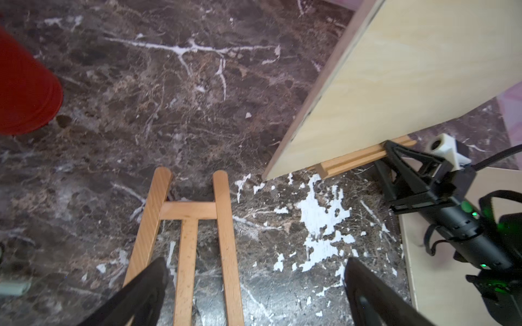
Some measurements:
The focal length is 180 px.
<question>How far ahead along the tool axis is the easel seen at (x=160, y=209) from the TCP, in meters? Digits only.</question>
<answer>0.100</answer>
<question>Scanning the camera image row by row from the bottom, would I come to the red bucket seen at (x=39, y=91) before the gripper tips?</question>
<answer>no</answer>
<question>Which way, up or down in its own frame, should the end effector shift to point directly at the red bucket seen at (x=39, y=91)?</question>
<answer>up</answer>
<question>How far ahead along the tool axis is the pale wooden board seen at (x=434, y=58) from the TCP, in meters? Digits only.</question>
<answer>0.111</answer>
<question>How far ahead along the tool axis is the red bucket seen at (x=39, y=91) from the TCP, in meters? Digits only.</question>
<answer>0.150</answer>
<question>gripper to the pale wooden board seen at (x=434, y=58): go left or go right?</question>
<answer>right</answer>
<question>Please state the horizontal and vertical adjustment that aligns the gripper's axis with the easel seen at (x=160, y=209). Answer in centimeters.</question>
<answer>left 10.7 / down 5.0</answer>
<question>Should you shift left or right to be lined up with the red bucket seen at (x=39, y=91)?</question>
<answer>left</answer>
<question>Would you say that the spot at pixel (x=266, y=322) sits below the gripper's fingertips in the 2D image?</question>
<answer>yes</answer>
